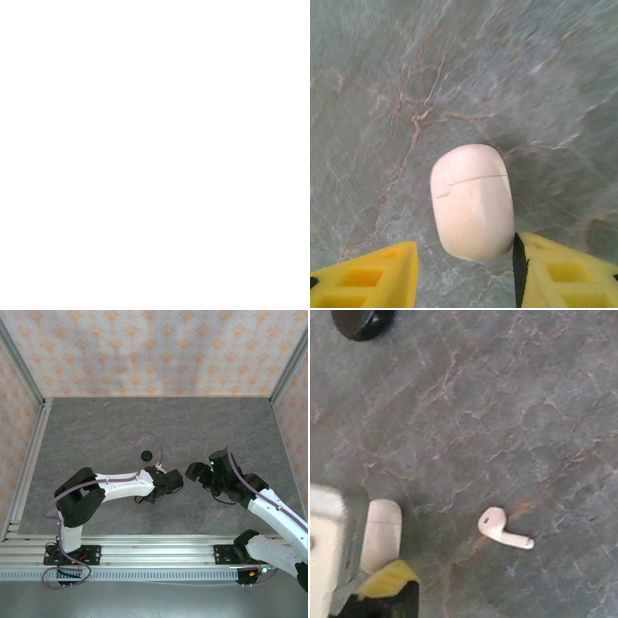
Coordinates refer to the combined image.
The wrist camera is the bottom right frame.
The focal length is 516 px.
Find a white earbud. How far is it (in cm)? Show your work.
Position in the image: (493, 525)
Edge pixels: (484, 513), (518, 546)
Apparent span = √((518 - 484)² + (546 - 513)²) = 47 px
Physical span ≈ 2.6 cm
Depth = focal length · physical span / apparent span = 516 · 2.6 / 47 = 28.5 cm
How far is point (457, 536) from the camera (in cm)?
30.3
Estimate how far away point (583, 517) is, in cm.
25.4
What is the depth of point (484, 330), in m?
0.28
